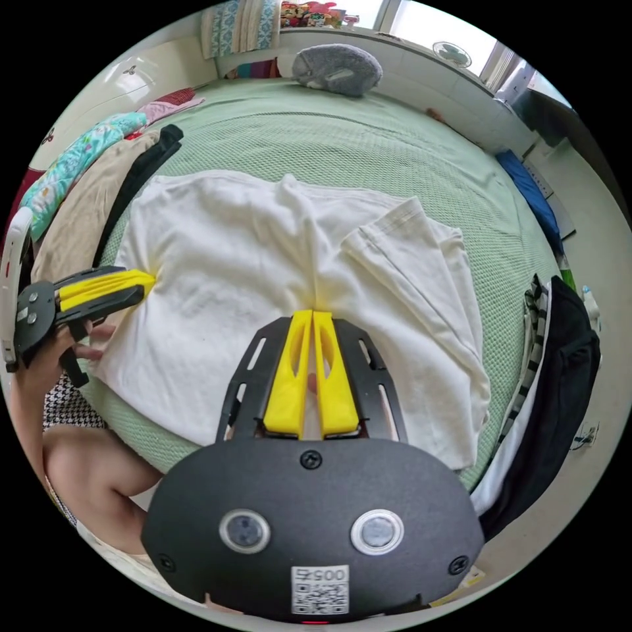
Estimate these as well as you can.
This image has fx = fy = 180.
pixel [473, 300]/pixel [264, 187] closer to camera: pixel [473, 300]
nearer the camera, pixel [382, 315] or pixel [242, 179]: pixel [382, 315]
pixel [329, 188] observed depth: 215 mm
